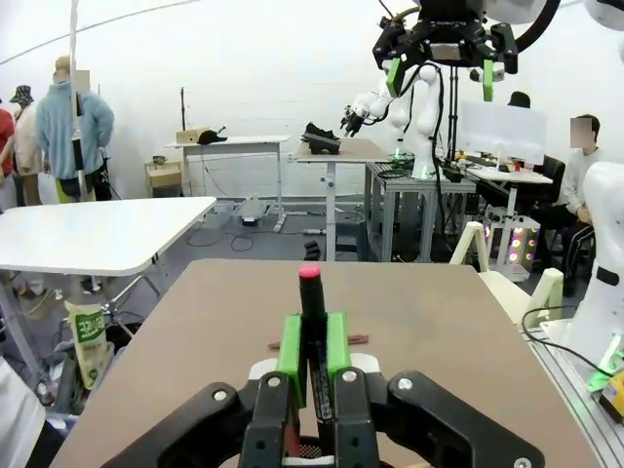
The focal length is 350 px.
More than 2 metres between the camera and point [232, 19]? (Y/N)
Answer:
Y
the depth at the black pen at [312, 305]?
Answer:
0.14 metres
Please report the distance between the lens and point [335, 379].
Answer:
0.11 metres
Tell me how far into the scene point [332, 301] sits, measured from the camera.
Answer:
0.59 metres
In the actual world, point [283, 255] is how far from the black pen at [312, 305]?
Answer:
2.77 metres
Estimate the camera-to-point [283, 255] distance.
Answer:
2.90 metres
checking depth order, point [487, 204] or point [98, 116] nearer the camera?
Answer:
Point [98, 116]
